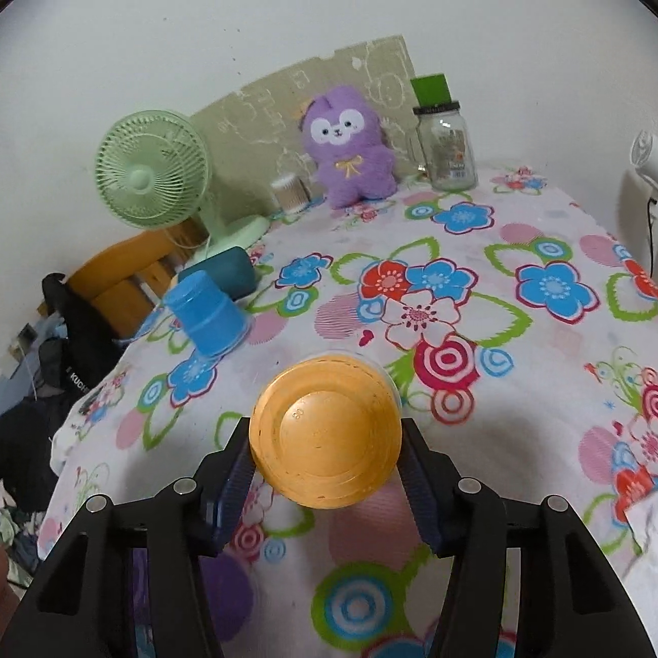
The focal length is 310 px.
Reading the photo as a north-up map, which of the orange plastic cup or the green desk fan would you reach first when walking in from its southern edge?

the orange plastic cup

Would a depth camera at this viewpoint give the green desk fan a greater depth reading than the orange plastic cup?

yes

Of left or right, which half of the picture contains the green desk fan?

left

Suppose the image is a map with north at the bottom. Is the orange plastic cup north of the green desk fan?

yes

A curtain drawn across the picture starting from the right side would cover which first, the green desk fan or the orange plastic cup?

the orange plastic cup

